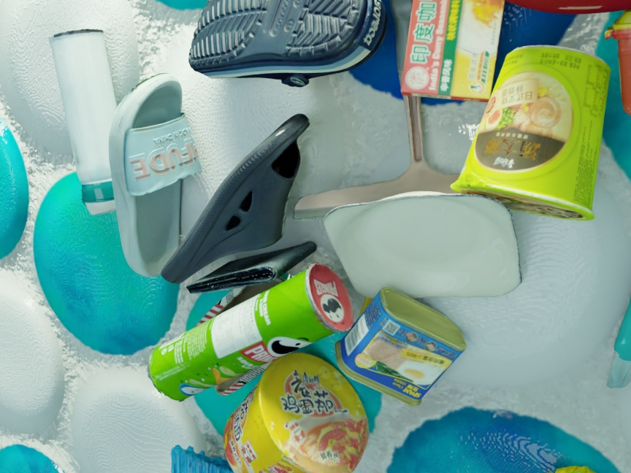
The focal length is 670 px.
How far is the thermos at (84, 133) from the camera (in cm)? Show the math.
Opposite edges: (75, 31), (110, 212)
True size parallel to the image plane ~ 23.0 cm
Size in the image = sqrt((110 - 75)**2 + (212 - 31)**2) = 184 px
Depth = focal length * true size / size in the image = 670 * 23.0 / 184 = 83.8 cm
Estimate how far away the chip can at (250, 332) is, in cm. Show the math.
Opposite edges: (148, 373), (346, 290)
True size parallel to the image plane ~ 22.6 cm
Size in the image = sqrt((346 - 148)**2 + (373 - 290)**2) = 215 px
Depth = focal length * true size / size in the image = 670 * 22.6 / 215 = 70.4 cm
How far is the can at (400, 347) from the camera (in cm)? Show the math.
Opposite edges: (366, 299), (455, 360)
True size parallel to the image plane ~ 10.8 cm
Size in the image = sqrt((455 - 366)**2 + (360 - 299)**2) = 108 px
Depth = focal length * true size / size in the image = 670 * 10.8 / 108 = 67.0 cm
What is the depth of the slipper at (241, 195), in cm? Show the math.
Opposite edges: (297, 114), (180, 283)
True size parallel to the image plane ~ 22.5 cm
Size in the image = sqrt((297 - 180)**2 + (283 - 114)**2) = 206 px
Depth = focal length * true size / size in the image = 670 * 22.5 / 206 = 73.2 cm
